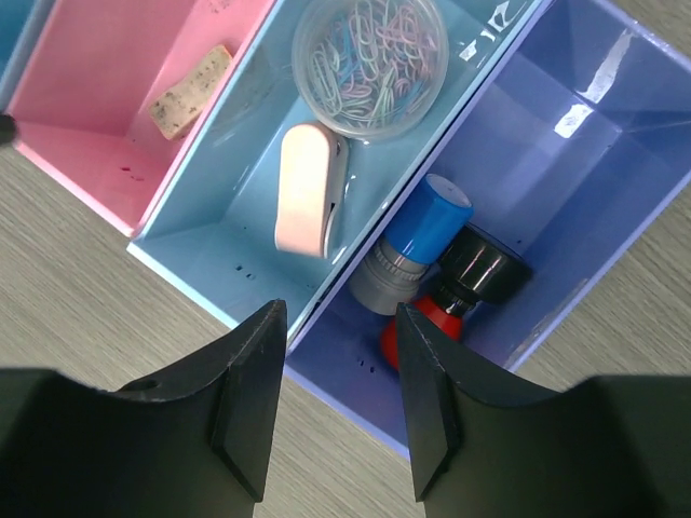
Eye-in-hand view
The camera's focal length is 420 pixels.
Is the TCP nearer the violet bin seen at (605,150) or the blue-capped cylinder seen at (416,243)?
The blue-capped cylinder.
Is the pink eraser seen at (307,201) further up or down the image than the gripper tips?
Up.
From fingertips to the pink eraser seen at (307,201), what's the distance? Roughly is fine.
6 cm.
